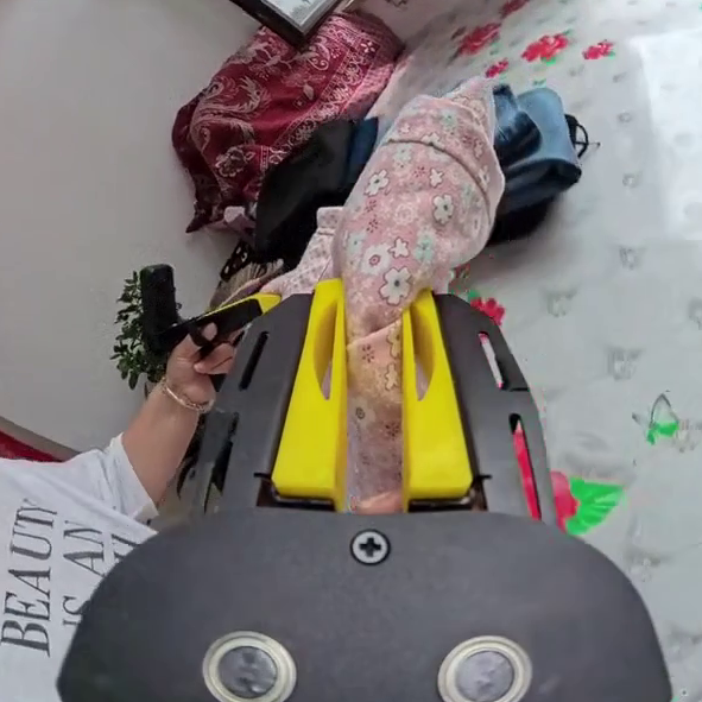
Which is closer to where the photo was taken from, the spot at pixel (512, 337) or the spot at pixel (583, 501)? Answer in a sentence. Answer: That would be the spot at pixel (583, 501).
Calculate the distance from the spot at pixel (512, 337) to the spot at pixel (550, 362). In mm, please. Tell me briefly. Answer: approx 68 mm
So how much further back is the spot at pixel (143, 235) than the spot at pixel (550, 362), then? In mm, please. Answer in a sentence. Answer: That's about 929 mm.
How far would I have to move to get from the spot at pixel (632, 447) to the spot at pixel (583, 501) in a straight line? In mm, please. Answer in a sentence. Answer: They're about 75 mm apart.
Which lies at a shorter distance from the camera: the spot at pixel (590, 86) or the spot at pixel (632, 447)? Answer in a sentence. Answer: The spot at pixel (632, 447) is closest.
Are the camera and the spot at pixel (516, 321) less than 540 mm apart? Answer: Yep
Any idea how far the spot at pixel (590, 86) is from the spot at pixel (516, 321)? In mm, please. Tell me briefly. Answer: About 503 mm.
